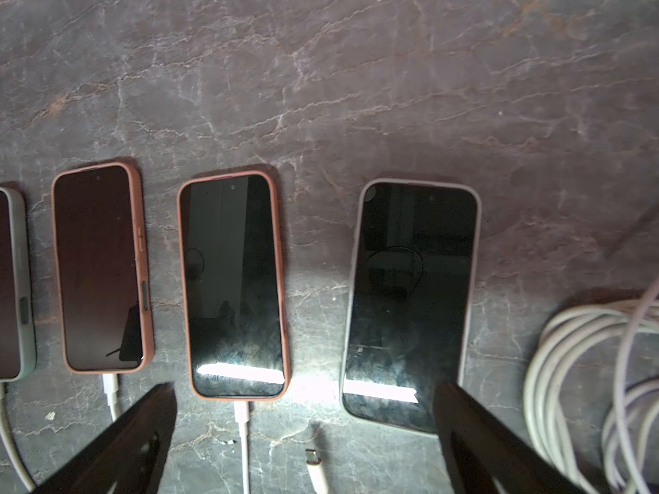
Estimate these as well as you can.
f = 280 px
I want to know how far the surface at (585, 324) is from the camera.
18.0 centimetres
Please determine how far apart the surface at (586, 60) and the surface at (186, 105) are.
27.5 centimetres
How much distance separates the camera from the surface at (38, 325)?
21.3 centimetres
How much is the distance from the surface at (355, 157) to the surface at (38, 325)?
29.5 centimetres
